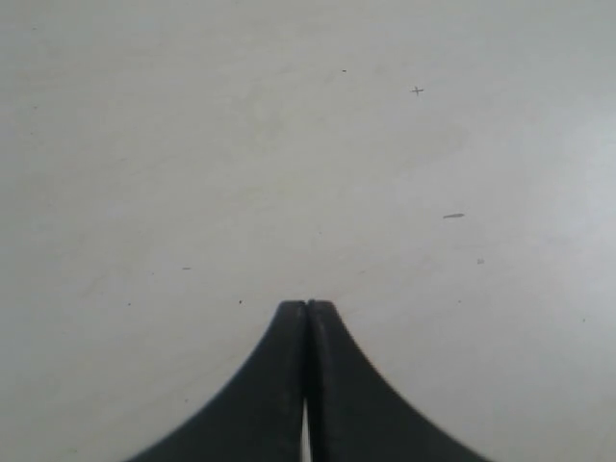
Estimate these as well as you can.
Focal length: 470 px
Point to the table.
[289, 143]
